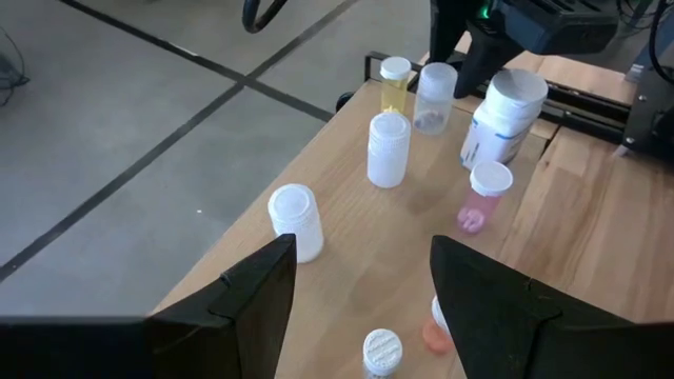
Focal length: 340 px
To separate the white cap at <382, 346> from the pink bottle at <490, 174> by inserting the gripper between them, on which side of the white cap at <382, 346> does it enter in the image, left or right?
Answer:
right
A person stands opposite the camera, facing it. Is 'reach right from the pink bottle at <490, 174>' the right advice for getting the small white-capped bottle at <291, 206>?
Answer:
yes
